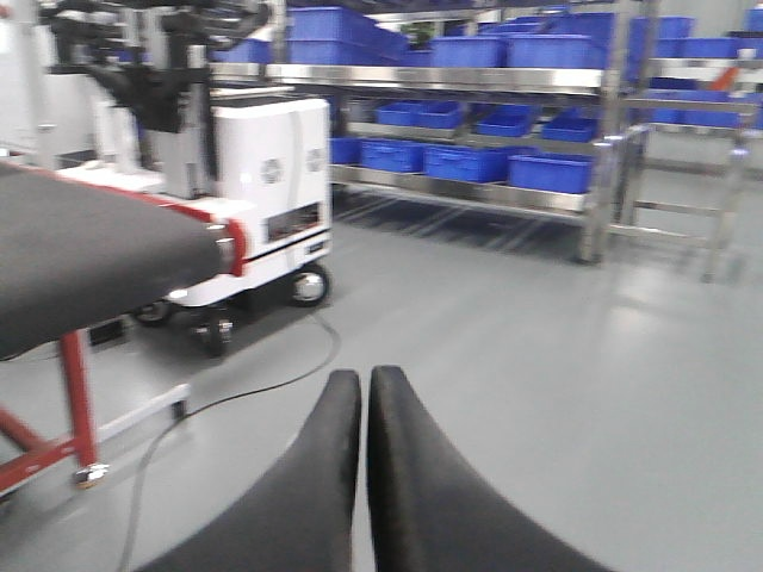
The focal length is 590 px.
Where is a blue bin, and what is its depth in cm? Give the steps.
Pixel: (379, 154)
Edges: (392, 170), (394, 140)
Size in the image = √((394 - 392)² + (170 - 140)²) = 30 px
True size ≈ 16.5 cm
Depth = focal length · true size / size in the image = 590 · 16.5 / 30 = 324.5 cm
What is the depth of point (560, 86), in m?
2.653
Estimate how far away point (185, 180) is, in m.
2.011
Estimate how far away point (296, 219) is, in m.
2.231
